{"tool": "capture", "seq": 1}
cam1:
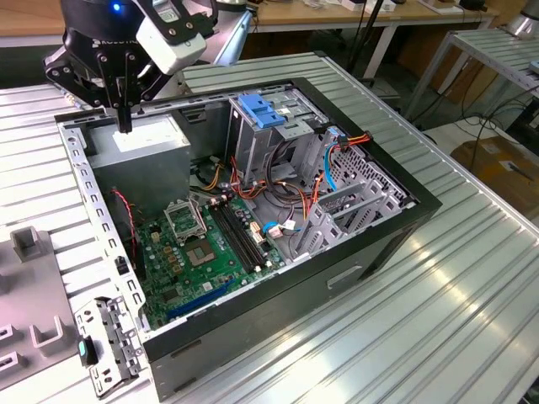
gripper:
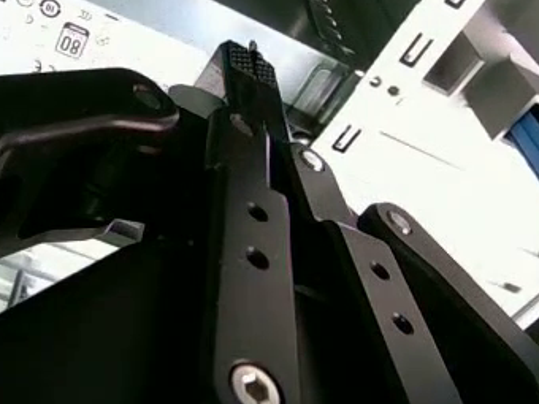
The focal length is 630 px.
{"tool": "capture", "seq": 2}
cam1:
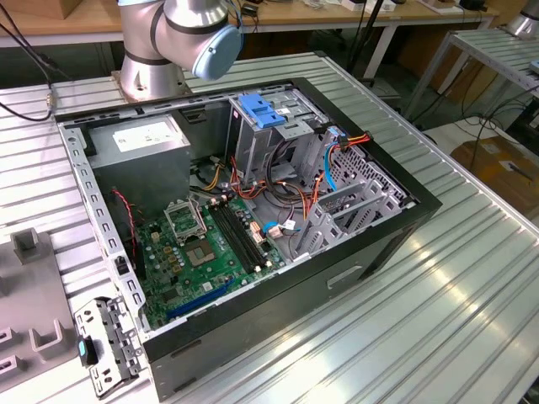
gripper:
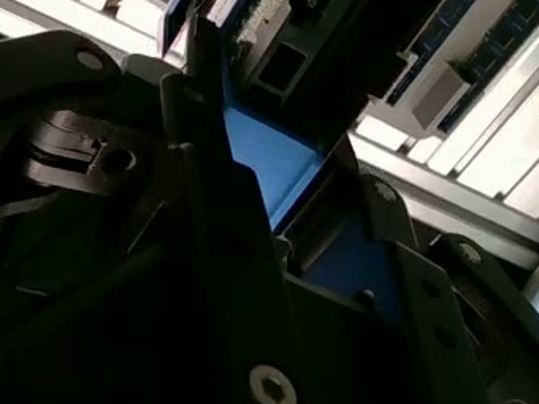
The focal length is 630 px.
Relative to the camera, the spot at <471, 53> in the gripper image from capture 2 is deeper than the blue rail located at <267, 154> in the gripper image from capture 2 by 22.5cm.
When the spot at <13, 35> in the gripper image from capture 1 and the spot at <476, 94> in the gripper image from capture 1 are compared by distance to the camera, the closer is the spot at <13, 35> in the gripper image from capture 1.
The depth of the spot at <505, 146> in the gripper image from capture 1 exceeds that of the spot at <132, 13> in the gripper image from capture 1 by 25.1cm.
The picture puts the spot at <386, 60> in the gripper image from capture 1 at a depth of 19.5cm.
